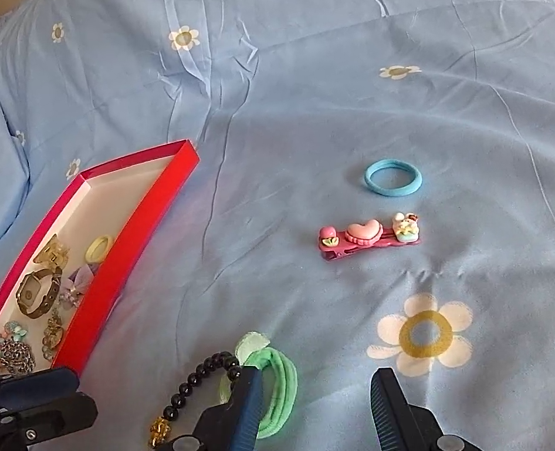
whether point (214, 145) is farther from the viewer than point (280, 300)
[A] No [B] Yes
B

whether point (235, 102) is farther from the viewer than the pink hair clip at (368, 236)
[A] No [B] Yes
B

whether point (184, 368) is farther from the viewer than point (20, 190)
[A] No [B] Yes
A

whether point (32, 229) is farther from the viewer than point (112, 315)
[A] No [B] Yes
B

